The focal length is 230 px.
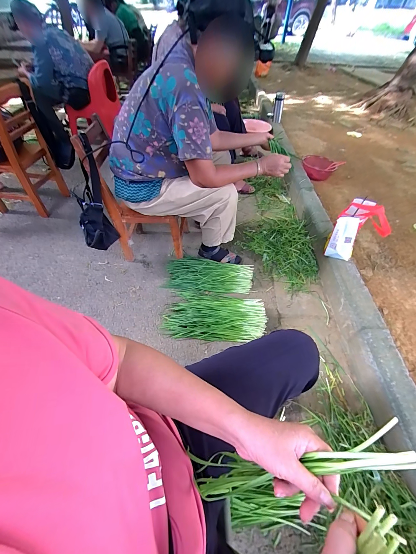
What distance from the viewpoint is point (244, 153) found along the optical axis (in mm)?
2026

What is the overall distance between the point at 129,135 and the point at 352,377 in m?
1.186

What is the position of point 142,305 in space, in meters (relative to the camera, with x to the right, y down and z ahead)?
(-0.290, 0.127, 1.044)

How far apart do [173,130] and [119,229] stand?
47.2cm

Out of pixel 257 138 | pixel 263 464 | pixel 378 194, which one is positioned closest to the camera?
pixel 263 464

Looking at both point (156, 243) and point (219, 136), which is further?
point (156, 243)

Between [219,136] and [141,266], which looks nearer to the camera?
[219,136]

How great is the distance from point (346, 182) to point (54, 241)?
6.444 feet

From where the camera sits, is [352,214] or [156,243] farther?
[156,243]

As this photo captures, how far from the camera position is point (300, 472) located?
0.829 ft

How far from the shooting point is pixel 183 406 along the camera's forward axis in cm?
30.1

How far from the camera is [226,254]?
1195 millimetres

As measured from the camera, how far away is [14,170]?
3.840 feet

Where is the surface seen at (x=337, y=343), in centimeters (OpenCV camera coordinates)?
(53.4, 27.5, 96.8)

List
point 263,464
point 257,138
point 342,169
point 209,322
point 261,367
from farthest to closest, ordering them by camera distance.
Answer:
point 342,169 > point 257,138 > point 209,322 > point 261,367 > point 263,464

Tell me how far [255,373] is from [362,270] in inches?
39.33

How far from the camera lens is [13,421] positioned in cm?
16.2

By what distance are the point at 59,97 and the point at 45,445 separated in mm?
2343

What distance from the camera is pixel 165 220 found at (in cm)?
100.1

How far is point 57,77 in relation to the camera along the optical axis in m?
1.629

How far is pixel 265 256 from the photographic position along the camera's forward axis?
1.269 meters

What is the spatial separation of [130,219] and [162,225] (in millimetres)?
375

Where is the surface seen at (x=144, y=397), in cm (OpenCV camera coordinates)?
(-8.3, 15.9, 31.0)
